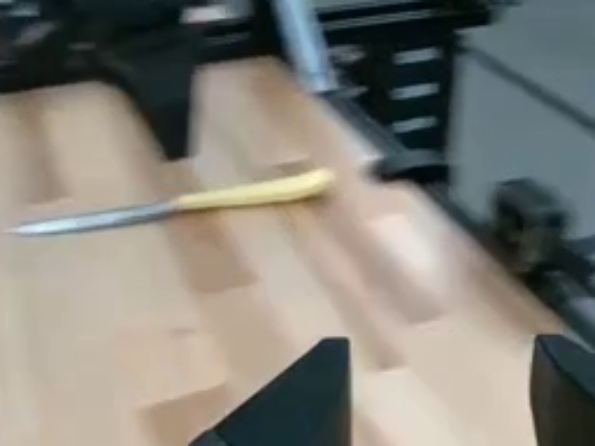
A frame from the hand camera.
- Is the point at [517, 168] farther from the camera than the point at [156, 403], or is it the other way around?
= point at [517, 168]
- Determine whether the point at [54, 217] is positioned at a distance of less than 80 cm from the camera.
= Yes.
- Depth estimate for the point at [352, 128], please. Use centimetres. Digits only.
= 65.0
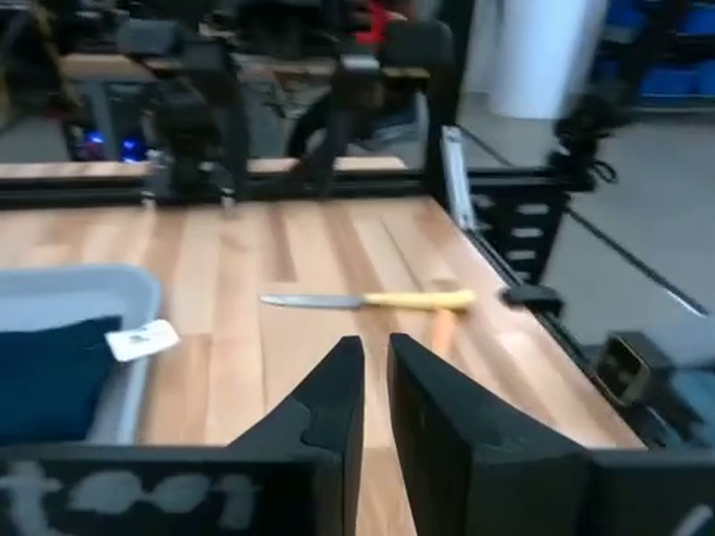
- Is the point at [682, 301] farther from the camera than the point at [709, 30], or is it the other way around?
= point at [709, 30]
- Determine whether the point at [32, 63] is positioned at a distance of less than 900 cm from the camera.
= Yes.
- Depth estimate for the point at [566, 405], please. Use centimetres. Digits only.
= 39.5
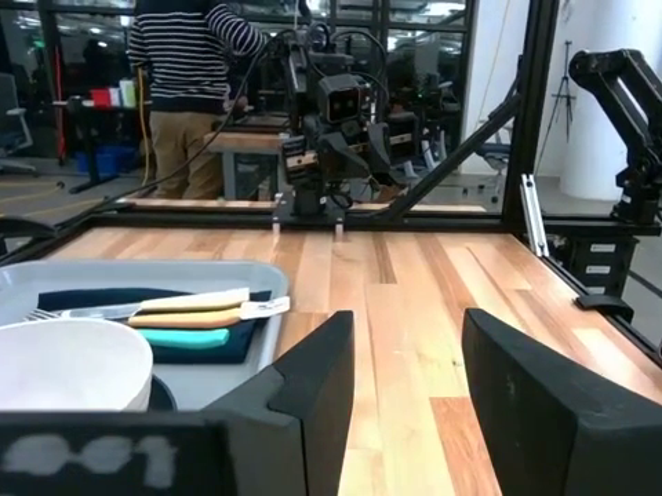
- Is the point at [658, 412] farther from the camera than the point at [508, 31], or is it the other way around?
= point at [508, 31]
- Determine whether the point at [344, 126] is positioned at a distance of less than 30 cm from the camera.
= No.
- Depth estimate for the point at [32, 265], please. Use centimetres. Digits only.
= 56.7
